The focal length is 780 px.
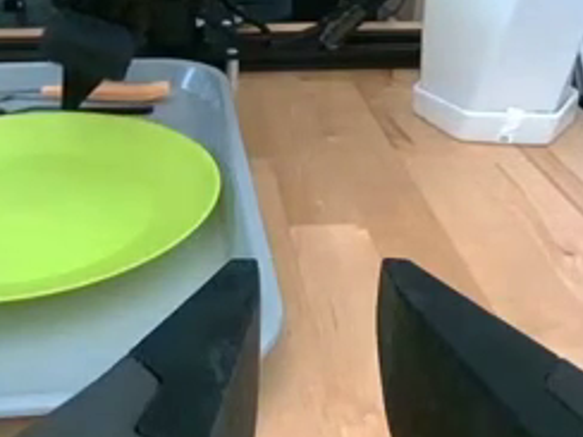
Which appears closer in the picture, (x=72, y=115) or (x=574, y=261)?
(x=574, y=261)

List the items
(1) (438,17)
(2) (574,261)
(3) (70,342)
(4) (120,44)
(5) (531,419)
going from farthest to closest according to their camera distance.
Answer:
(1) (438,17) → (4) (120,44) → (2) (574,261) → (3) (70,342) → (5) (531,419)

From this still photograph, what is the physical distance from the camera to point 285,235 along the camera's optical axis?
46.0 centimetres

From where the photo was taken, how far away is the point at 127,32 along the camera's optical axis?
0.518m

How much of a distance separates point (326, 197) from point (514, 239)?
0.118 m

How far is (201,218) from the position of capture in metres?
0.434

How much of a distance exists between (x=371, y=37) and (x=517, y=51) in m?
0.237

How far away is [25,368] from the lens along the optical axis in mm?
347

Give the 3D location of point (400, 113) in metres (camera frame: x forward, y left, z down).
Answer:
(0.638, -0.088, -0.087)

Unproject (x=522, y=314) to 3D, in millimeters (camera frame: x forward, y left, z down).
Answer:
(397, -114, 47)

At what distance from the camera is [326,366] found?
35.6 centimetres

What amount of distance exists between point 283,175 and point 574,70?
10.52 inches

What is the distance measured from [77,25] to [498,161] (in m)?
0.308

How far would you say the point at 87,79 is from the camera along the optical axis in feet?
1.894

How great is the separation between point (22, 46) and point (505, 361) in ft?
2.506

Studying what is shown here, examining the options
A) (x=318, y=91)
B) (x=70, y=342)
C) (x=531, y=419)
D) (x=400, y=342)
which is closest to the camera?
(x=531, y=419)

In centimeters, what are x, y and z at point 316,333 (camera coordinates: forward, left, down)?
(37.7, -1.1, 5.4)

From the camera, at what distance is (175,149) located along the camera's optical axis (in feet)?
1.725

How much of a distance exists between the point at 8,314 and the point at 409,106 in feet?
1.285

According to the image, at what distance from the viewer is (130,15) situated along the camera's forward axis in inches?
20.96

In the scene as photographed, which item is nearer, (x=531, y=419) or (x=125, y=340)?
(x=531, y=419)

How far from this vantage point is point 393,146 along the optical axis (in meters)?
0.577
